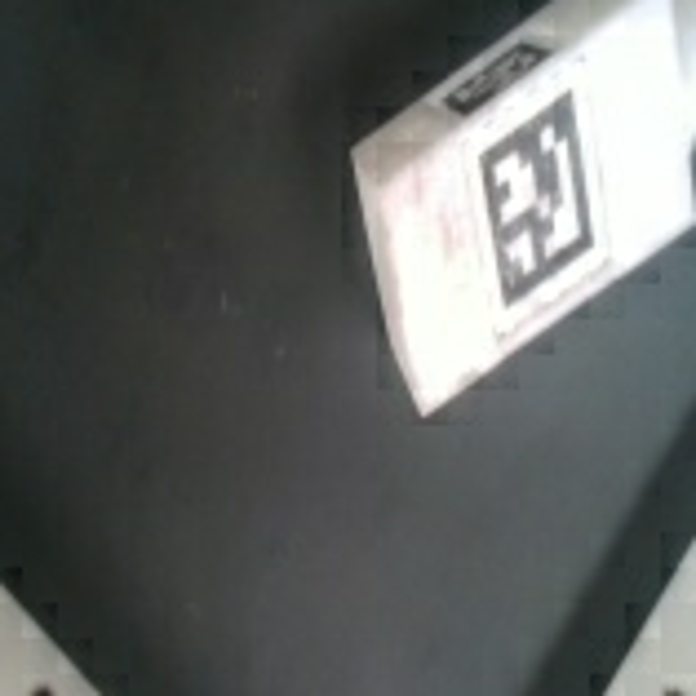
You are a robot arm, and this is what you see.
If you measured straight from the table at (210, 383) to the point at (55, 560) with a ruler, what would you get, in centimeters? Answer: Straight line: 4.6 centimeters.
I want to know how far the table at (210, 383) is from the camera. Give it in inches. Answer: Roughly 6.6 inches from the viewpoint.
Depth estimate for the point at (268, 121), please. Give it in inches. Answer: Looks like 6.4 inches.
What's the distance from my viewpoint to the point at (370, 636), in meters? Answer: Its depth is about 0.186 meters.
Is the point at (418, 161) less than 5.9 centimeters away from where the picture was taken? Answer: no
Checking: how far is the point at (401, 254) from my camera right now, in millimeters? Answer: 141 millimeters from the camera.
